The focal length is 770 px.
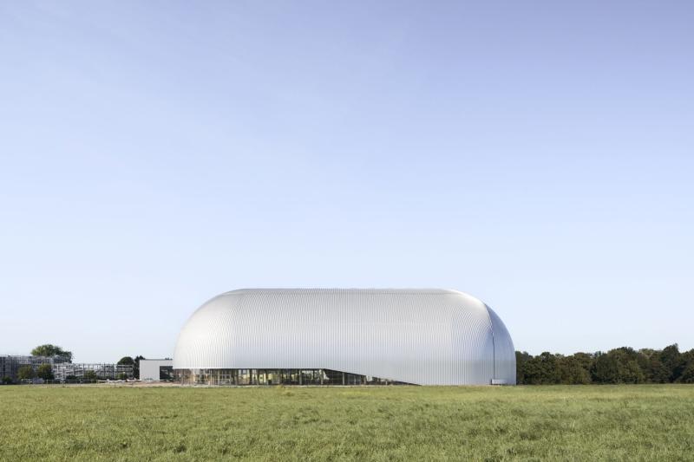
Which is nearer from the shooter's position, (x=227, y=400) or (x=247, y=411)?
(x=247, y=411)

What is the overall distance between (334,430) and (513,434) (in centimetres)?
657

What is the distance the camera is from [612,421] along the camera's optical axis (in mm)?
32906

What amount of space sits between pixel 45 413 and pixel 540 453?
85.6 ft

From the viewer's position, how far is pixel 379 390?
73500 millimetres

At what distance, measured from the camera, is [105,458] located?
73.4 ft

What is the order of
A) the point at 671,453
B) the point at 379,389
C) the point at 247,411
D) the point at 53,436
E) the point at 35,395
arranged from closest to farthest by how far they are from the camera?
the point at 671,453, the point at 53,436, the point at 247,411, the point at 35,395, the point at 379,389

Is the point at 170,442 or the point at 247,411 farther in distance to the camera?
the point at 247,411

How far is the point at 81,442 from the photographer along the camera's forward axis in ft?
84.4

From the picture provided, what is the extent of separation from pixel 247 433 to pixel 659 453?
13.8 metres

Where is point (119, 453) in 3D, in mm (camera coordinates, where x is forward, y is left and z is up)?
(23219, 6824, -6681)

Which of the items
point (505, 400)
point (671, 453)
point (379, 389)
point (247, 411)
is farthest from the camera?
point (379, 389)

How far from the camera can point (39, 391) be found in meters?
72.1

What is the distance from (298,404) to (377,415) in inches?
401

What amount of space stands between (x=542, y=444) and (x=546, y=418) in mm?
9606

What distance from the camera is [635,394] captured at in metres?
59.7

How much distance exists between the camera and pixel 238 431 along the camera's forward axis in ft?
94.1

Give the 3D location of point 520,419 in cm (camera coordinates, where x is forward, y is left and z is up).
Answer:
(3403, -764, -827)

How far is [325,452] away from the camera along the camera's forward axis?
910 inches

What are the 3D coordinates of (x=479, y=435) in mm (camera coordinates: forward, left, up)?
(27859, -4757, -7362)

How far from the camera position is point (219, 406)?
142 feet

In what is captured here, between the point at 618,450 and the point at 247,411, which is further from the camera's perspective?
the point at 247,411

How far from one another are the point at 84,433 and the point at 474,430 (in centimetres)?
1454
